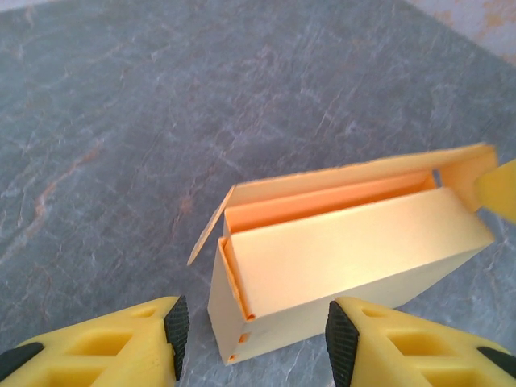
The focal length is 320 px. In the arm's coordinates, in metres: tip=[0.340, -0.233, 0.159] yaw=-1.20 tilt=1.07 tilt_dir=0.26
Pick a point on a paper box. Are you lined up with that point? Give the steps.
Paper box: pixel (373, 231)
Going straight down, the gripper lands at: (218, 367)
Error right in the picture ≈ 0.067 m
Error up in the picture ≈ 0.052 m
Picture right, in the arm's axes = (cos(yaw), sin(yaw)) = (cos(-1.20), sin(-1.20)) = (0.362, -0.932)
Picture up, in the arm's axes = (-sin(yaw), cos(yaw)) = (0.932, 0.362)
Move = error right × picture right + error up × picture up = 0.067 × (0.362, -0.932) + 0.052 × (0.932, 0.362) = (0.073, -0.044) m
Goal = tip + move = (0.340, -0.233) + (0.073, -0.044) = (0.413, -0.277) m
Distance to move = √(0.073² + (-0.044)²) = 0.085 m
Lined up (within 0.02 m)? 0.085 ≥ 0.02, so no
